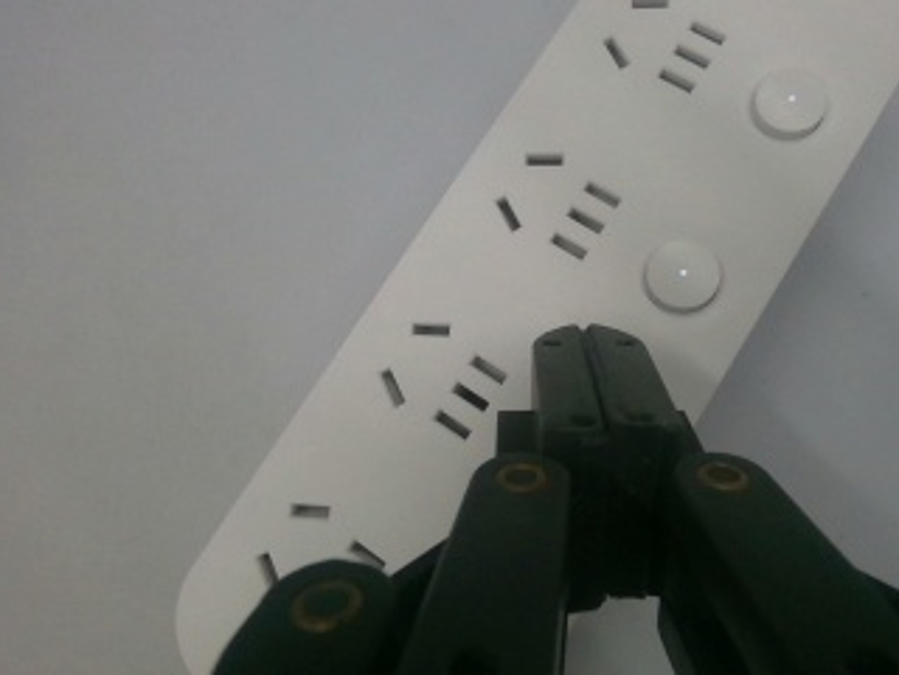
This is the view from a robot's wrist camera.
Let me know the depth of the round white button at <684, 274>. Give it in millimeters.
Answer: Somewhere near 117 millimeters.
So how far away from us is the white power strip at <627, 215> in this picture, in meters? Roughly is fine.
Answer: Around 0.12 meters.
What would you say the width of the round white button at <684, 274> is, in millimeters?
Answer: 14 millimeters
